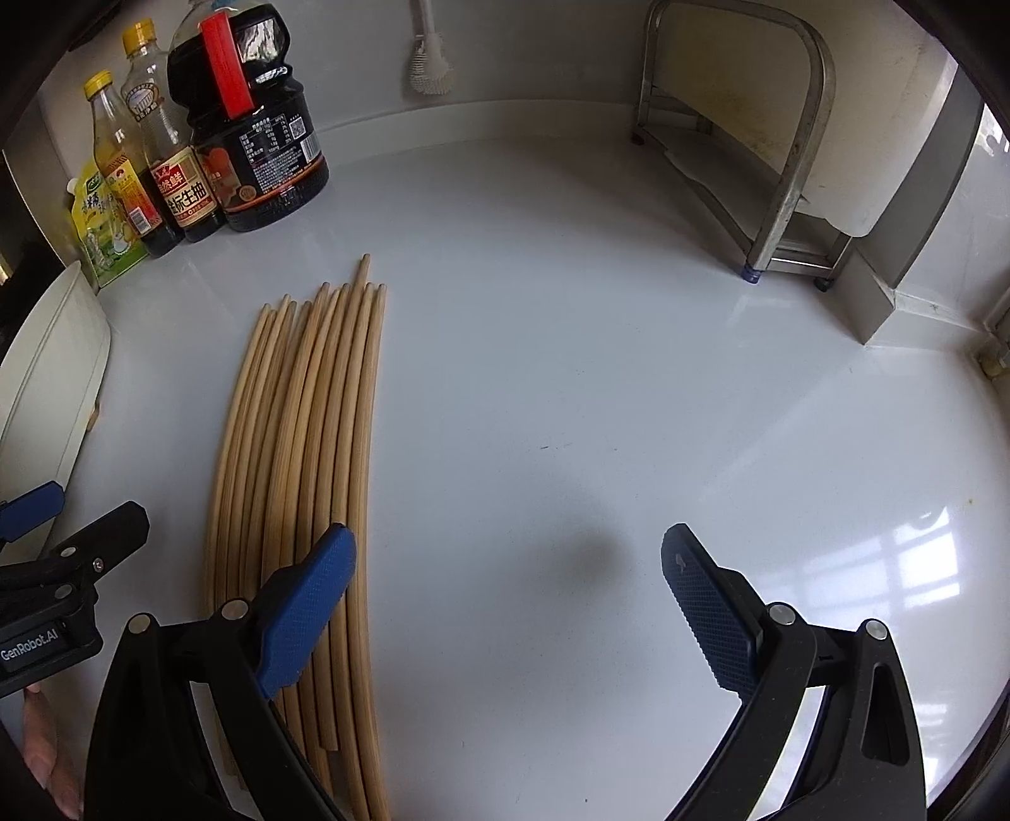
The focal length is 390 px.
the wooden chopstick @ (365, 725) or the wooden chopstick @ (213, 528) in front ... The wooden chopstick @ (365, 725)
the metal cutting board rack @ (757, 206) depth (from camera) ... 19.2 cm
